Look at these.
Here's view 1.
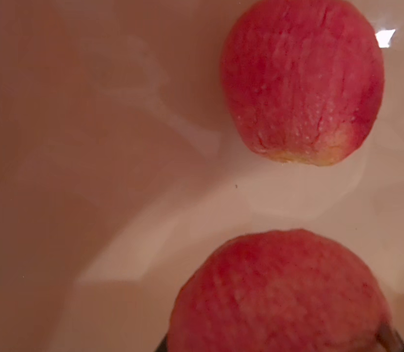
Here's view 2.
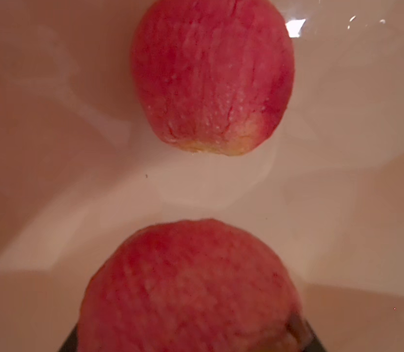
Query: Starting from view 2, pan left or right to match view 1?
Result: left
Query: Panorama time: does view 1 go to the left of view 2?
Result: yes
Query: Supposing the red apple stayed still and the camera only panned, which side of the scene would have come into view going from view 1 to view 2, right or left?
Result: right
